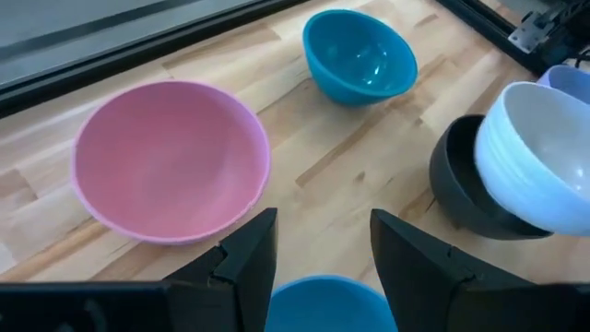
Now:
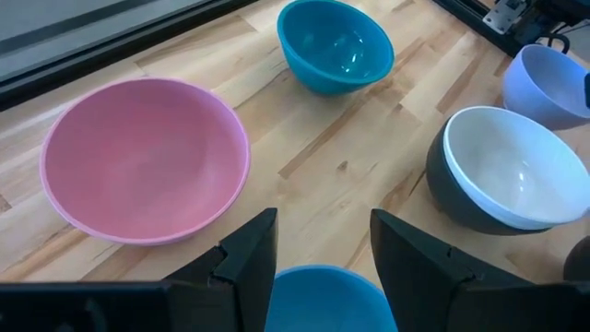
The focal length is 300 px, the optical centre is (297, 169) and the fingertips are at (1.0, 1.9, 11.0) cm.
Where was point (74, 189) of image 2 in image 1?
[99, 185]
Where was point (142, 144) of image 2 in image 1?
[165, 144]
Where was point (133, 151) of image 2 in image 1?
[156, 151]
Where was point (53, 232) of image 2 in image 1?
[74, 226]
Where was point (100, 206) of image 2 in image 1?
[121, 202]
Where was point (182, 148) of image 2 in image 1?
[203, 150]
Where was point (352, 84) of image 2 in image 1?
[373, 96]
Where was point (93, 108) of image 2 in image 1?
[123, 107]
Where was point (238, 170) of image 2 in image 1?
[257, 174]
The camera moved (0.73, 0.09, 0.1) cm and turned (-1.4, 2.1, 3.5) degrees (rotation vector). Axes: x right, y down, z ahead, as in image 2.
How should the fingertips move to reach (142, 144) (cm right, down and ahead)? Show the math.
Match in image 1: (165, 144)
Lens distortion: small
With the camera's turn undone = (165, 144) rotated by (1.4, -2.1, -3.5) degrees = (150, 145)
Shift in x = 150 - 142 = 8 px, too small to triangulate
Estimated depth: about 28.9 cm
Right of the camera: about -15.1 cm
Down from the camera: about -2.4 cm
Offset = (right, down, depth) - fingertips = (-15.1, -2.4, 28.9) - (1.0, 1.9, 11.0) = (-16.1, -4.3, 17.9) cm
Would closing now pinch that exact spot? no
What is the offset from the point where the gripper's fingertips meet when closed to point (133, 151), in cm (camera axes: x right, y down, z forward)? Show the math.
Match in image 1: (156, 151)
Lens distortion: small
With the camera's turn undone = (156, 151) rotated by (1.4, -2.1, -3.5) degrees = (141, 152)
Shift in x = 141 - 133 = 8 px, too small to triangulate
Estimated depth: about 28.6 cm
Right of the camera: about -15.8 cm
Down from the camera: about -1.7 cm
Offset = (right, down, depth) - fingertips = (-15.8, -1.7, 28.6) - (1.0, 1.9, 11.0) = (-16.8, -3.6, 17.6) cm
Would closing now pinch that exact spot? no
